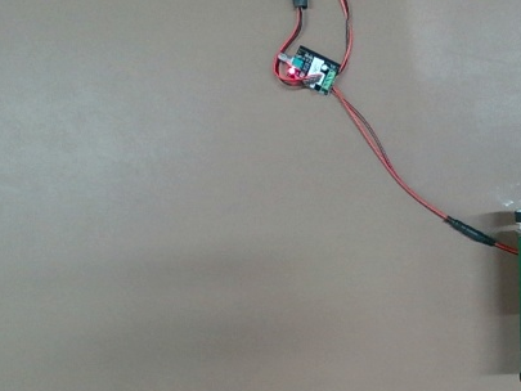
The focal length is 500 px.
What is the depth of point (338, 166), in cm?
55.4
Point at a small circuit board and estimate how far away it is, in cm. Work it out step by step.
Pixel: (311, 64)
Edges: (293, 60), (333, 80)
Span in the image = √((333 − 293)² + (80 − 60)²) = 45 px
True span ≈ 4.8 cm
Distance from the camera = focal length × true span ÷ span in the image = 500 × 4.8 ÷ 45 = 53.3 cm
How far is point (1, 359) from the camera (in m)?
0.64
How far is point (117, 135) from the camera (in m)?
0.57
